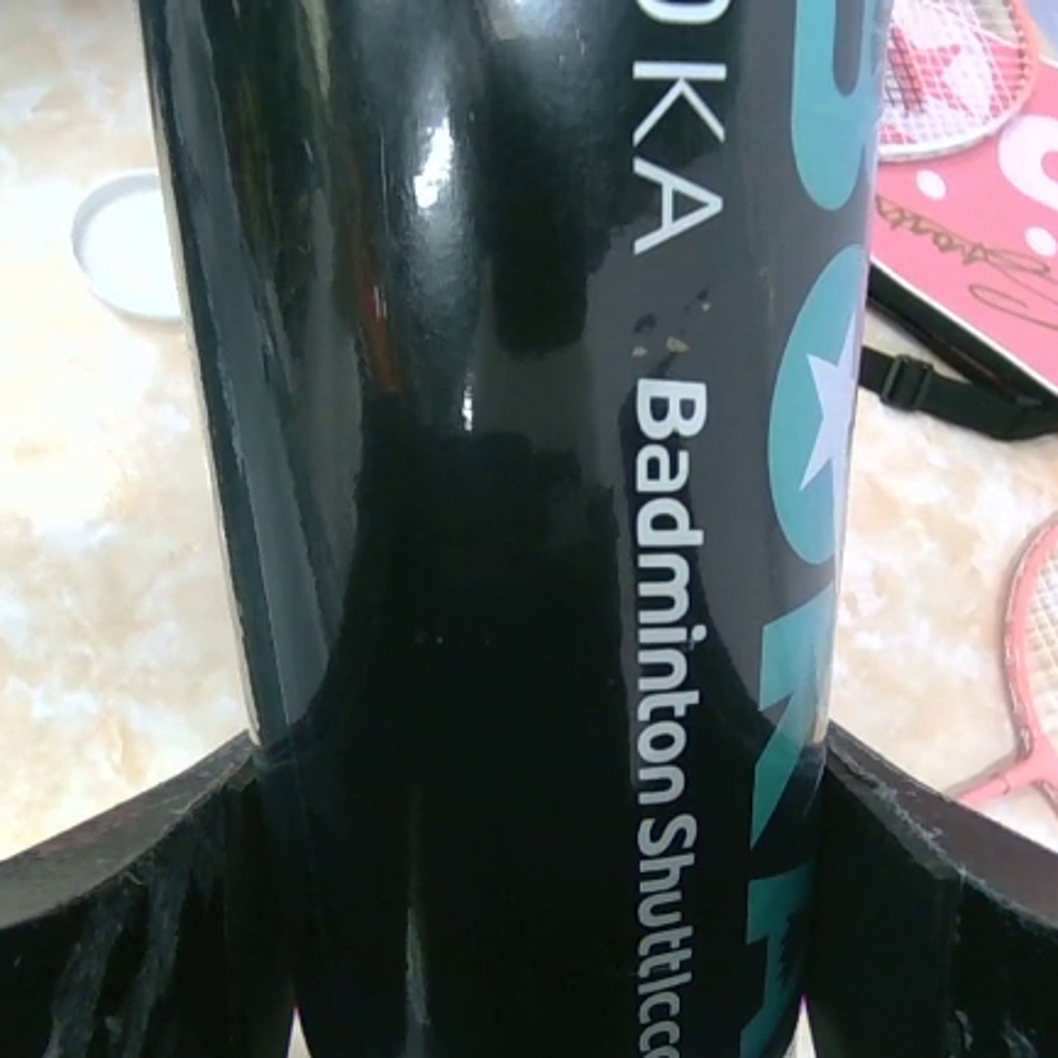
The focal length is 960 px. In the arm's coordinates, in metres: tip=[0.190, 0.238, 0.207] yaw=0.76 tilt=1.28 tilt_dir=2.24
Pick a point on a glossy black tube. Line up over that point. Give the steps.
Glossy black tube: at (524, 255)
Spot straight below the gripper: (557, 724)
Gap right in the image ≈ -0.029 m
Gap up in the image ≈ 0.012 m
Image right, in the arm's axes = (cos(yaw), sin(yaw)) = (cos(0.76), sin(0.76)) = (0.725, 0.689)
Image up, in the arm's axes = (-sin(yaw), cos(yaw)) = (-0.689, 0.725)
Move = gap right · image right + gap up · image up = -0.029 · (0.725, 0.689) + 0.012 · (-0.689, 0.725) = (-0.029, -0.011) m
New position = tip + move = (0.190, 0.238) + (-0.029, -0.011) = (0.161, 0.227) m
Length of the move = √((-0.029)² + (-0.011)²) = 0.031 m
Lined up to begin with (within 0.02 m)? 0.031 ≥ 0.02, so no
